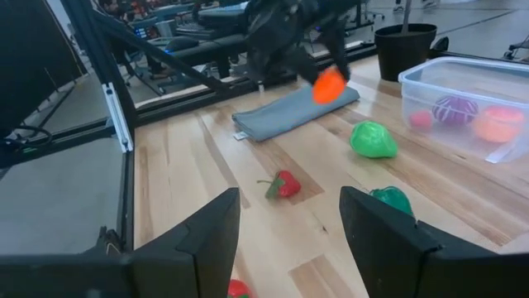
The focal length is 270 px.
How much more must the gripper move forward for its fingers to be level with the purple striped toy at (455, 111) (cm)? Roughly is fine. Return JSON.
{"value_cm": 24}

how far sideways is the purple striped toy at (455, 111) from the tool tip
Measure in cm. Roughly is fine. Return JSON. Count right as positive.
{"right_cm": 23}

